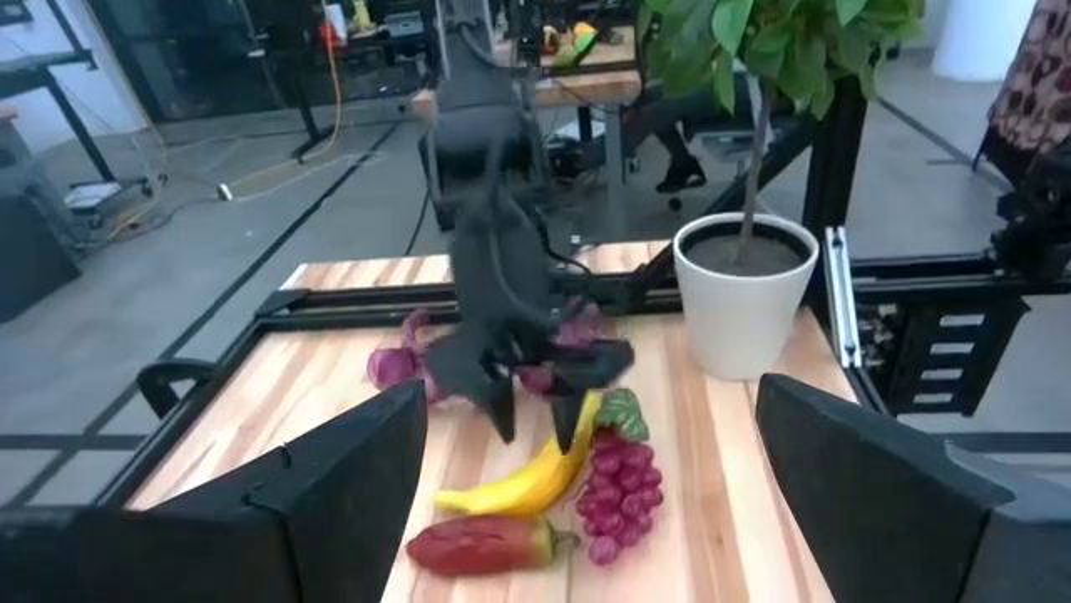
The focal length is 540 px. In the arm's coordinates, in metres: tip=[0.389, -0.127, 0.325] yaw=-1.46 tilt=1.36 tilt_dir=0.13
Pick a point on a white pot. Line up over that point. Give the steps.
White pot: pixel (747, 293)
Going straight down, the gripper lands: below the image
Offset right in the image ≈ 0.159 m
Offset up in the image ≈ 0.340 m
Image right, in the arm's axes = (cos(yaw), sin(yaw)) = (cos(-1.46), sin(-1.46)) = (0.111, -0.994)
Image up, in the arm's axes = (-sin(yaw), cos(yaw)) = (0.994, 0.111)
Move = offset right * image right + offset up * image up = 0.159 * (0.111, -0.994) + 0.340 * (0.994, 0.111) = (0.356, -0.120) m
Goal = tip + move = (0.389, -0.127) + (0.356, -0.120) = (0.745, -0.247) m
Length of the move = sqrt(0.356^2 + (-0.120)^2) = 0.376 m
Lined up before the move (within 0.02 m)? 0.376 >= 0.02, so no
